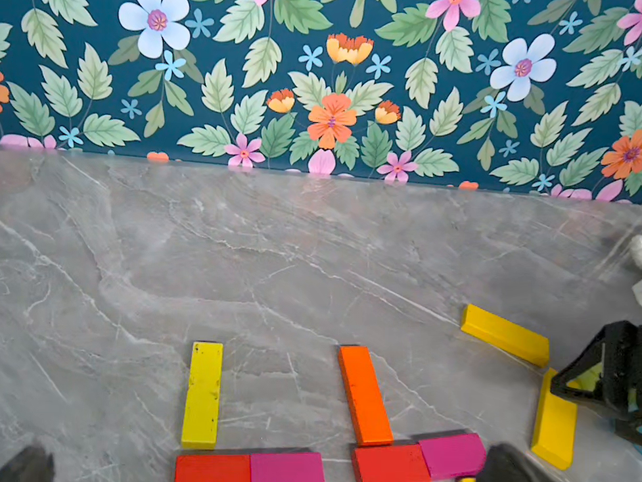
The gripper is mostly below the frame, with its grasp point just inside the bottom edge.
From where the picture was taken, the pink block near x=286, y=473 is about thirty-six centimetres away.
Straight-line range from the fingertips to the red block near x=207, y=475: twenty-nine centimetres.
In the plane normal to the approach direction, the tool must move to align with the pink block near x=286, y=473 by one centimetre right and twenty-five centimetres down.
